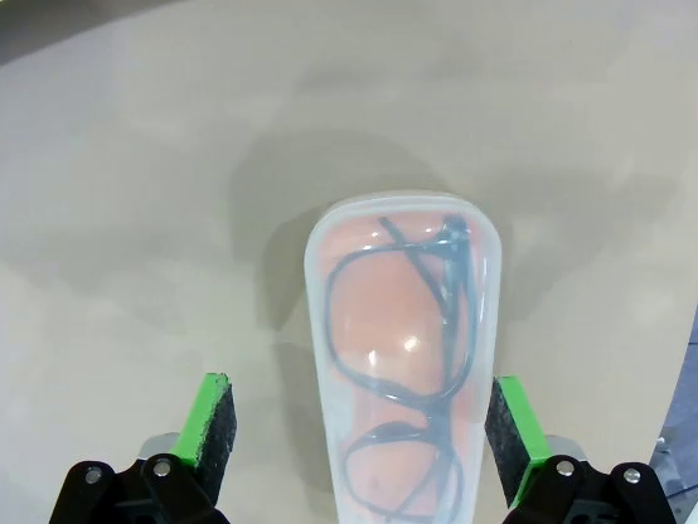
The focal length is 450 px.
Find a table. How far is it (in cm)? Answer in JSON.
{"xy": [134, 212], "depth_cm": 14.7}
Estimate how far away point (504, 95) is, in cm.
13.9
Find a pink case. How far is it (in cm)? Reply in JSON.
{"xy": [403, 339], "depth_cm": 16.5}
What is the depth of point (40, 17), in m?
0.115
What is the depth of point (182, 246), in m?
0.153
